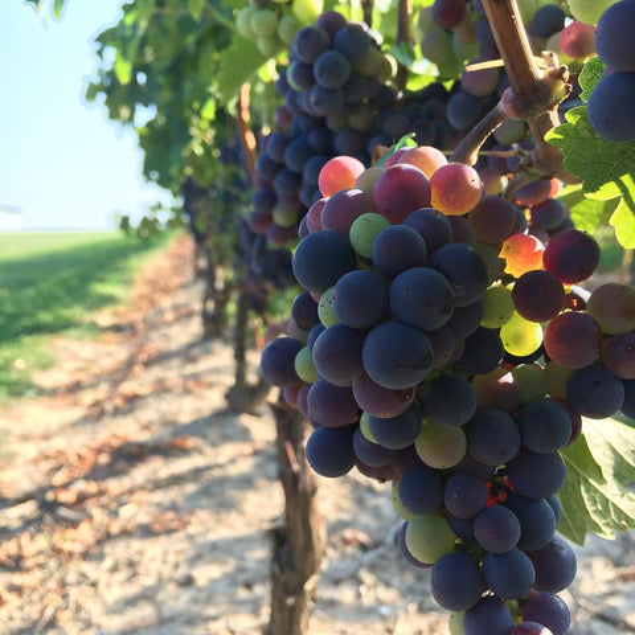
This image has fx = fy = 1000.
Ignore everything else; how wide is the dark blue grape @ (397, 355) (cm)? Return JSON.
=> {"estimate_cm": 1.5}
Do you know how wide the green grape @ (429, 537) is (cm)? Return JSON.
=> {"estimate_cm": 1.1}
